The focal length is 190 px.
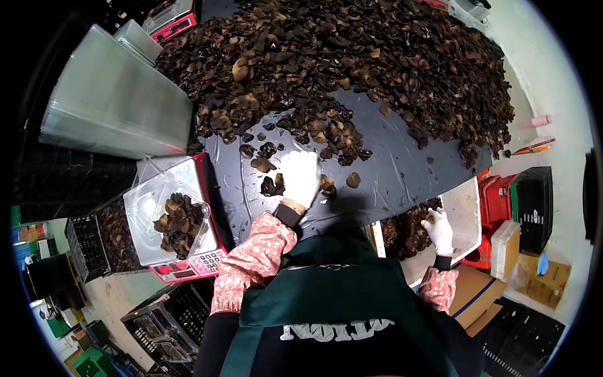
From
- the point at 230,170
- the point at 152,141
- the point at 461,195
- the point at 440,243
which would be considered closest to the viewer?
the point at 152,141

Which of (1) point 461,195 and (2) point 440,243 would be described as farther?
(1) point 461,195

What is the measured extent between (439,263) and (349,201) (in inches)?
11.92

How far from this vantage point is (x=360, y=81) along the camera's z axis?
1.531ft

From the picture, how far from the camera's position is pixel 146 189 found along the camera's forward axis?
0.375 meters

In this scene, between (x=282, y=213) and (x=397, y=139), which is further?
(x=397, y=139)

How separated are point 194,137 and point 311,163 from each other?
0.352 meters

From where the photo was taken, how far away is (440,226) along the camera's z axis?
416 millimetres

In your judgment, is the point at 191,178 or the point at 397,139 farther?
the point at 397,139

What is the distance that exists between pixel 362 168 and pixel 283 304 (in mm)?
401

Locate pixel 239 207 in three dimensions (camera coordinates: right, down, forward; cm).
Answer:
(-17.5, 2.7, 49.4)

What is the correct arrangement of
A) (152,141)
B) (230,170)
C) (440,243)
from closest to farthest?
(152,141)
(440,243)
(230,170)

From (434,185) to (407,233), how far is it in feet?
1.429

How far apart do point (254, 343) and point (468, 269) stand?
1834 millimetres

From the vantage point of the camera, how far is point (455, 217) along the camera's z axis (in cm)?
86.9

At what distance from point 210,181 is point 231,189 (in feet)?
0.207

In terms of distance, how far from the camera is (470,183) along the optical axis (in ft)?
2.335

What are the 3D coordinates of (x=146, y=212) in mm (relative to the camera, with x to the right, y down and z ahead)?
(-416, 42, 379)

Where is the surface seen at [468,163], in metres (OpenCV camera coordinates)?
(0.599, -0.121, 0.505)

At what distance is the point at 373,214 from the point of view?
50.6cm

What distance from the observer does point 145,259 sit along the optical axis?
382 millimetres

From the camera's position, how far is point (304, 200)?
41.2 centimetres

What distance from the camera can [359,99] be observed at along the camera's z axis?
0.498 meters
